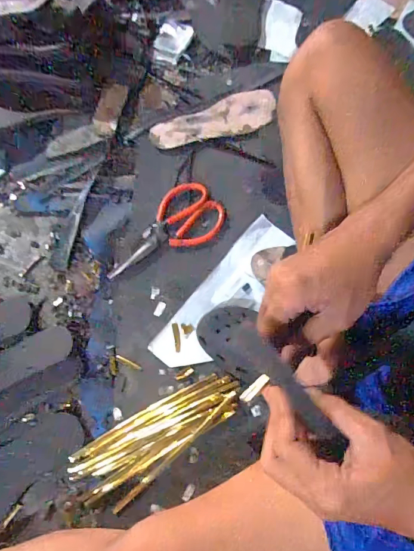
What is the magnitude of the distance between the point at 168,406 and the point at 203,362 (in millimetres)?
83

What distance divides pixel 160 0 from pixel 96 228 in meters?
0.523

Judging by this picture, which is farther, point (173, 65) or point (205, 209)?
point (173, 65)

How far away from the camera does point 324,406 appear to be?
0.903 feet

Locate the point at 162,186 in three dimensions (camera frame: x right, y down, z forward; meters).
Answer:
(-0.075, -0.146, 0.695)

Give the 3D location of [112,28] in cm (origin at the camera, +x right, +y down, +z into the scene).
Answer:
(-17.8, -45.7, 82.0)

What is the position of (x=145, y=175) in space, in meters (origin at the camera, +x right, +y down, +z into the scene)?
(-0.104, -0.165, 0.702)

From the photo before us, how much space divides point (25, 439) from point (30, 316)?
0.195 metres

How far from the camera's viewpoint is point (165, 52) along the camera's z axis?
33.04 inches

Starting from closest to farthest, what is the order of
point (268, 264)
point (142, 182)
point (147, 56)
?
point (268, 264), point (142, 182), point (147, 56)

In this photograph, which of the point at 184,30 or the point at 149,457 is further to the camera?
the point at 184,30

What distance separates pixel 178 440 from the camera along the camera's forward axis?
531mm

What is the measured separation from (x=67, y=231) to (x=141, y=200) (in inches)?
5.46

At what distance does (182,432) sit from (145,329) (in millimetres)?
171

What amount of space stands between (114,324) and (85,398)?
0.409 ft

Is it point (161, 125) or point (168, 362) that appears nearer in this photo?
point (168, 362)

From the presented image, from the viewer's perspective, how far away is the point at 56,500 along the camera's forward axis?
509 mm

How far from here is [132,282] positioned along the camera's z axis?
639 millimetres

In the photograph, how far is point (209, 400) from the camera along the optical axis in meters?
0.541

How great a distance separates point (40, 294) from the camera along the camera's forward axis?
646mm

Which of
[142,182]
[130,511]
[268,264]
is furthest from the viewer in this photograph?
[142,182]

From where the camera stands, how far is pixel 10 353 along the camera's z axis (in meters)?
0.606

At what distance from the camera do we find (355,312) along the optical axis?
0.300 metres
